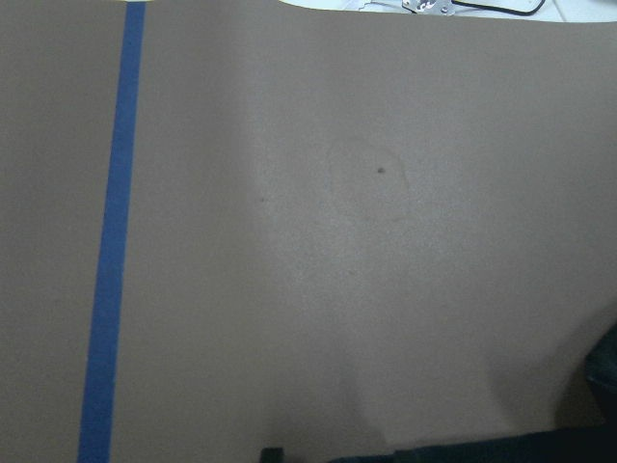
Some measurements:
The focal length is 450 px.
Q1. what is distance of the point at column 383, row 223 to the camera
In mm, please. Tell me briefly.
A1. 206mm or so.

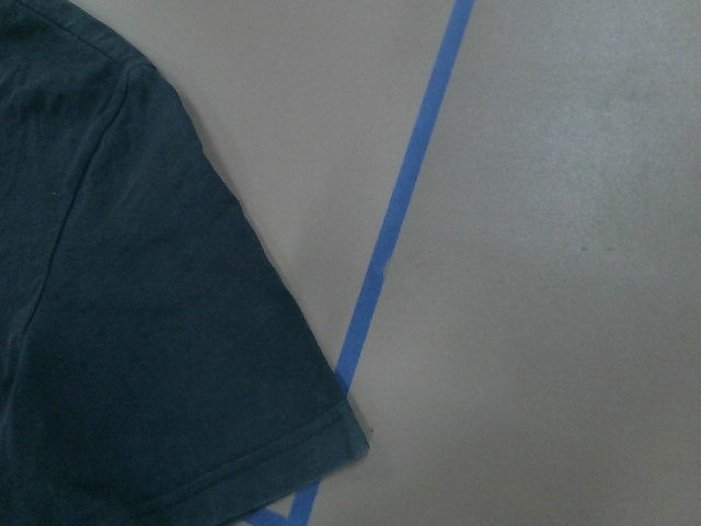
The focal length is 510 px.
Q2. what is distance of the point at column 420, row 277 to the camera
In mm, please. Tell me briefly.
A2. 249mm or so.

